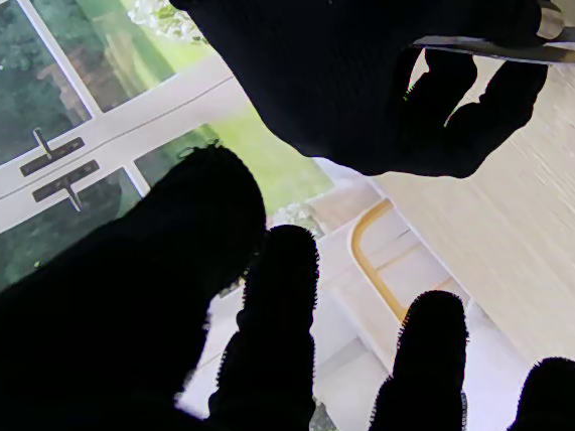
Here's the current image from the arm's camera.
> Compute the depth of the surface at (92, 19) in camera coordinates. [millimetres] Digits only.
761
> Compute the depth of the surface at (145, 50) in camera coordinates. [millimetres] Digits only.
744
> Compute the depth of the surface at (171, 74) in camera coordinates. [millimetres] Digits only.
733
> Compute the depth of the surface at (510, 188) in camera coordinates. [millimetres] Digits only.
320
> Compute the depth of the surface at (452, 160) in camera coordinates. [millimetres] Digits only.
200
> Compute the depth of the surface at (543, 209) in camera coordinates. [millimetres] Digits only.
302
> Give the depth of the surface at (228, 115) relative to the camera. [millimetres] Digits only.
712
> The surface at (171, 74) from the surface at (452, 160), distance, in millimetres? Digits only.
598
